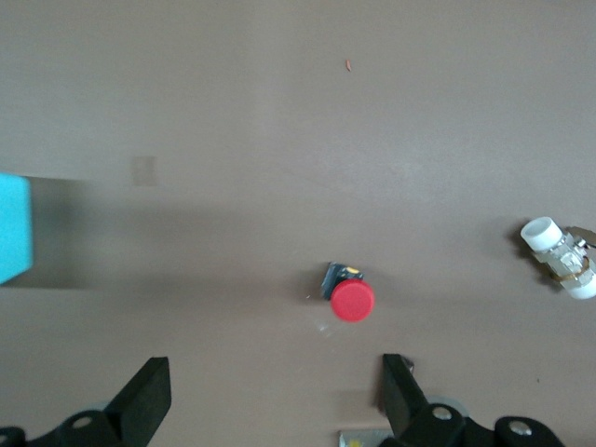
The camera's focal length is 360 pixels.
1. I need the width of the red button.
[1] 0.8 centimeters
[2] 1.8 centimeters
[3] 3.8 centimeters
3
2. So how far away from us is the red button in this picture?
[1] 31.3 centimeters
[2] 22.1 centimeters
1
